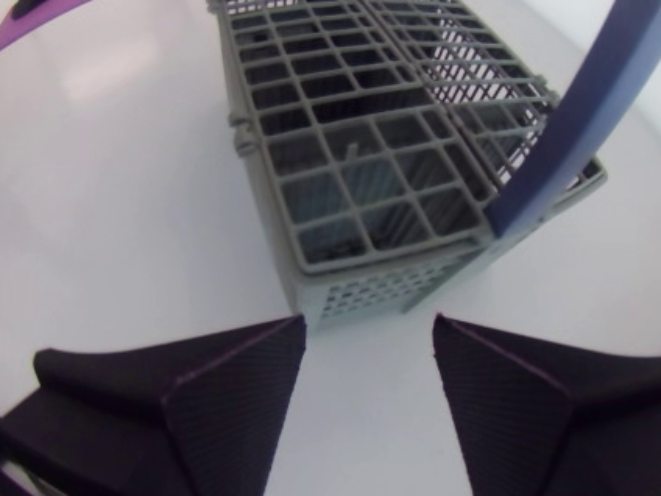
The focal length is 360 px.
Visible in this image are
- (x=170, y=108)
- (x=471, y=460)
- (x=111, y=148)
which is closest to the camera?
(x=471, y=460)

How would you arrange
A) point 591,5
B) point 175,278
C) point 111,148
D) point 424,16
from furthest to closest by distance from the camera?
1. point 591,5
2. point 111,148
3. point 175,278
4. point 424,16

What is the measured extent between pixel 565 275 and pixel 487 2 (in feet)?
1.483

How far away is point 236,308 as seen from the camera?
0.209 m

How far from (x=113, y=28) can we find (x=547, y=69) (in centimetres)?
56.2

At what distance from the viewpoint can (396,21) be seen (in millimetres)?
168

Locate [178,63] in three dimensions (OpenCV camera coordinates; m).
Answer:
(-0.154, -0.176, 0.291)

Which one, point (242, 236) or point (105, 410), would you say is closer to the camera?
point (105, 410)

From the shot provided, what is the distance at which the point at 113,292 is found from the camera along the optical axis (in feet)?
0.667

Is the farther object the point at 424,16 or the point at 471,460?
the point at 424,16

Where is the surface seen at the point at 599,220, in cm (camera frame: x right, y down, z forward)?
(25.2, -2.3, 26.5)

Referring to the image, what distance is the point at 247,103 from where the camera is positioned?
0.137 meters

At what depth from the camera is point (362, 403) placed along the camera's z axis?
7.58 inches

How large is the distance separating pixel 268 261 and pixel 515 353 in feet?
0.570

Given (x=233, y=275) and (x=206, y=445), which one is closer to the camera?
(x=206, y=445)

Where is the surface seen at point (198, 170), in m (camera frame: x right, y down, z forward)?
(-0.098, -0.055, 0.244)

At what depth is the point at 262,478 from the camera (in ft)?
0.300

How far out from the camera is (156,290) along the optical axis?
207mm

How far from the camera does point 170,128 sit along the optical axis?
0.845ft

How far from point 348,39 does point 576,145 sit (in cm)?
12.5

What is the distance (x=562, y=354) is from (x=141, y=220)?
0.814 feet

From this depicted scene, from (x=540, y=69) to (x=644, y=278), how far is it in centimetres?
28.8

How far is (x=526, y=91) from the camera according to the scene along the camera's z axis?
15.5 cm
